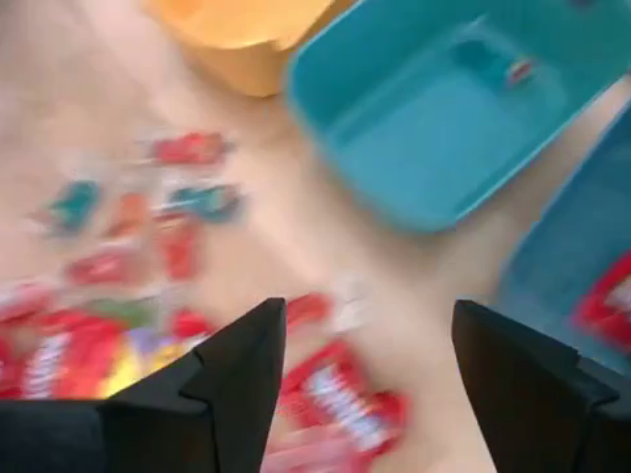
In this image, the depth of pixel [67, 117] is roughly 0.366 meters.
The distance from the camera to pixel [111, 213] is 0.333 meters.
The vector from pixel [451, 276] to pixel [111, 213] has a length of 0.260 meters.
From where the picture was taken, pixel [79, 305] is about 0.305 meters away.
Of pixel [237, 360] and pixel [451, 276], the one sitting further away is pixel [451, 276].
